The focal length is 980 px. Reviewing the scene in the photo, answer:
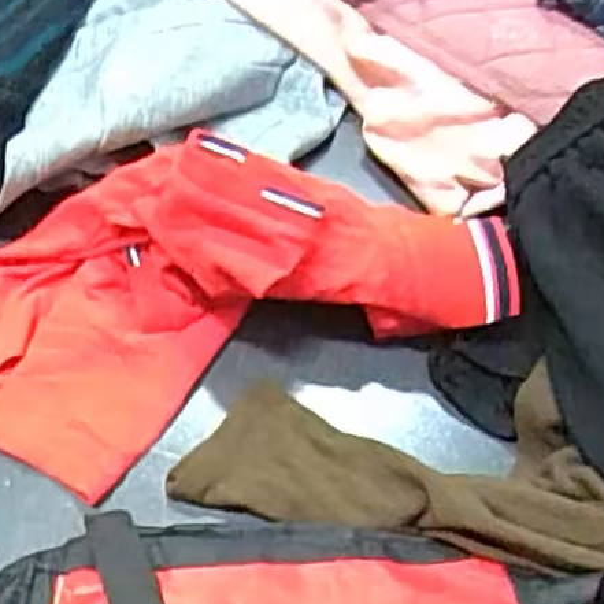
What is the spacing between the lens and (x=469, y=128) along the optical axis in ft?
2.305

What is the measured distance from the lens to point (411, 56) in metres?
0.725

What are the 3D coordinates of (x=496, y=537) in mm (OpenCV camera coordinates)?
(101, 123, 519)

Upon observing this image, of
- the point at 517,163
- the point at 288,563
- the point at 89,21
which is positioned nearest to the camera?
the point at 288,563

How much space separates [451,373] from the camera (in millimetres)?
616

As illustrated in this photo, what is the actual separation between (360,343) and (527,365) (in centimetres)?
10.4

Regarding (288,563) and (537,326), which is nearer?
(288,563)

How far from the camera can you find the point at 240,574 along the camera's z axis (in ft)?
1.649

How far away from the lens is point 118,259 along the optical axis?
2.084 feet

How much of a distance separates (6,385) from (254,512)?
0.177 metres

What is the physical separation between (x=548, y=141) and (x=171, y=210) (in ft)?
0.800

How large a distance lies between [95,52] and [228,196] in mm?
259

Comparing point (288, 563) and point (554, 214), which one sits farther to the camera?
point (554, 214)

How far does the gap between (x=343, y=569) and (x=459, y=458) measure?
122mm

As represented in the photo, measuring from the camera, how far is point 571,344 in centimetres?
57.7

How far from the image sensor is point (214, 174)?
1.876 ft

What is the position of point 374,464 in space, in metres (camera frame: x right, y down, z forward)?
(0.041, 0.093, 0.561)

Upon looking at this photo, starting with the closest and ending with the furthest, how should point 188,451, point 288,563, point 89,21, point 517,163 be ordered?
point 288,563
point 188,451
point 517,163
point 89,21

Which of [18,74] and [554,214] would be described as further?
[18,74]

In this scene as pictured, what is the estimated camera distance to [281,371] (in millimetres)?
620

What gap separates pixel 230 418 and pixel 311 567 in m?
0.113

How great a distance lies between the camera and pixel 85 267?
2.094 ft

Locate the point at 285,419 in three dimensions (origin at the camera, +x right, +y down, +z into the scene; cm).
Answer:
(-1.0, 7.0, 58.3)
